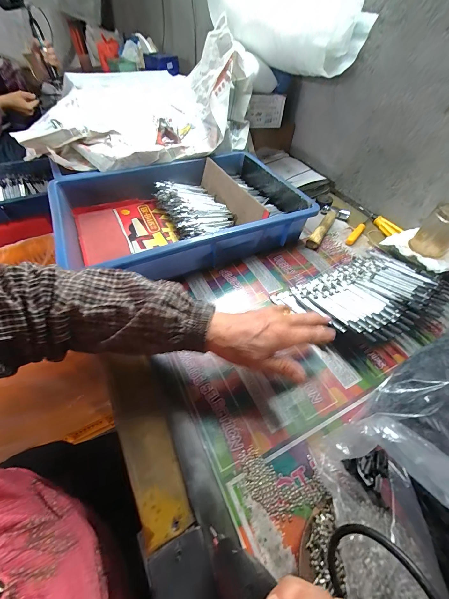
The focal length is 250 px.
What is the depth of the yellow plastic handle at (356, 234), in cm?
52.8
